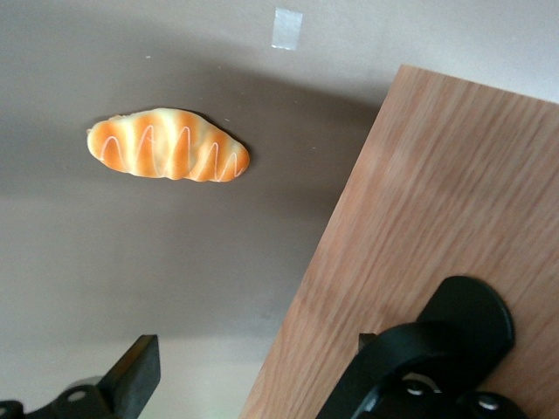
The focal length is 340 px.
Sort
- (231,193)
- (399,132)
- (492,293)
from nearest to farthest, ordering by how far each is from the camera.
(492,293) → (399,132) → (231,193)

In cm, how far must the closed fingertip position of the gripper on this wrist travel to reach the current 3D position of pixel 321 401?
5.6

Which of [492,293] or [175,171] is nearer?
[492,293]

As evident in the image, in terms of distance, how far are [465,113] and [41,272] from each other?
1.285 ft

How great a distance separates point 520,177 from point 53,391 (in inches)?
21.13

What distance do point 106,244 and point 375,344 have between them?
0.312m

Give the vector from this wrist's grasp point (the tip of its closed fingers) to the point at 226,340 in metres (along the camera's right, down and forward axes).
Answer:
(-0.066, 0.124, 0.310)

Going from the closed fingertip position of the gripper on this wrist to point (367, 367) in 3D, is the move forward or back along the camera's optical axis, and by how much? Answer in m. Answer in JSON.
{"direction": "back", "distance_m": 0.048}

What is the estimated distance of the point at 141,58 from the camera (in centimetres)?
27.4

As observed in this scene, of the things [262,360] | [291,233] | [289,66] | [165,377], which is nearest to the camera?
[289,66]

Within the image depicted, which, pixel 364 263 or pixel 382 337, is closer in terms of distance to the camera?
pixel 382 337

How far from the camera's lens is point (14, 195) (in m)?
0.297

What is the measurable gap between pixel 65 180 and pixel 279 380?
25.3 cm

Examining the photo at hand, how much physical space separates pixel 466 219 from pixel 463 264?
0.054ft

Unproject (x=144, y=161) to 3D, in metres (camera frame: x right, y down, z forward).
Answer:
(-0.114, -0.044, 0.281)

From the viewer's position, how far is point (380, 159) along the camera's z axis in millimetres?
167

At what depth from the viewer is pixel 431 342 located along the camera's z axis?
115mm

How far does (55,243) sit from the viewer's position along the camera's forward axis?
1.083ft

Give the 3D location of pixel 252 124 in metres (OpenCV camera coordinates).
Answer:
(-0.029, -0.088, 0.330)

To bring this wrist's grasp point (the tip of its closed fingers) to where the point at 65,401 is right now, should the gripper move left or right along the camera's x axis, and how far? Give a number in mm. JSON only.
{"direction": "left", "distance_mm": 51}

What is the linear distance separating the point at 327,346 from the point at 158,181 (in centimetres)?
23.3

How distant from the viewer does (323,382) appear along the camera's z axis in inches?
6.94

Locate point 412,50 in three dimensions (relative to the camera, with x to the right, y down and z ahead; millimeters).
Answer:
(132, -167, 341)

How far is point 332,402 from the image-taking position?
0.122 metres

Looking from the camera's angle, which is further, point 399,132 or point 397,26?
point 397,26

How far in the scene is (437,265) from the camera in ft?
0.436

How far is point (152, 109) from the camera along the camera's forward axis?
29.6cm
